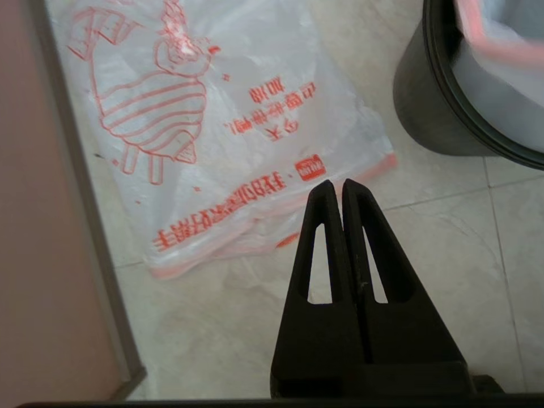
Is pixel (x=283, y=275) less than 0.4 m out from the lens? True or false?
False
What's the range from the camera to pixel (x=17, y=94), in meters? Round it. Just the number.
0.51
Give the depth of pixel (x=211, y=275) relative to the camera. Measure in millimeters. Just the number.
596
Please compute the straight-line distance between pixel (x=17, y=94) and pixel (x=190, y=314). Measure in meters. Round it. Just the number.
0.39
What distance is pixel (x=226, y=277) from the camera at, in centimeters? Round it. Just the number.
59
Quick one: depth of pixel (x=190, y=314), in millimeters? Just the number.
607
